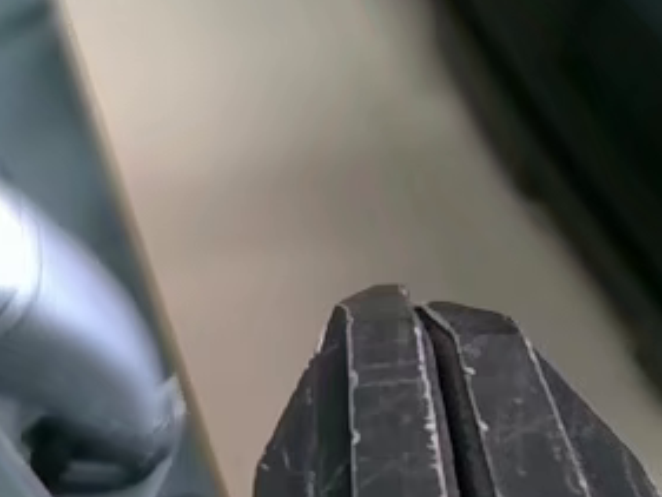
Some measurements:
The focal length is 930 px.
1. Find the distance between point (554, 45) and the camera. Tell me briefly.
The z-distance from the camera to point (554, 45) is 14.6 cm.
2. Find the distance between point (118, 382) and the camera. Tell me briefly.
The z-distance from the camera to point (118, 382) is 50.8 cm.
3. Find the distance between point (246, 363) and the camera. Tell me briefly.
The z-distance from the camera to point (246, 363) is 16.8 cm.
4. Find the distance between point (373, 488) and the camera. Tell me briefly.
The z-distance from the camera to point (373, 488) is 6.4 cm.
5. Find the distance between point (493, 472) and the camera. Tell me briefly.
The z-distance from the camera to point (493, 472) is 6.5 cm.
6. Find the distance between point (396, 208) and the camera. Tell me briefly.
The z-distance from the camera to point (396, 208) is 18.2 cm.
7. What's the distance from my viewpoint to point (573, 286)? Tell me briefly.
The depth of point (573, 286) is 17.2 cm.
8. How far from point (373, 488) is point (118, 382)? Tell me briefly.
The straight-line distance between point (118, 382) and point (373, 488) is 46.3 cm.
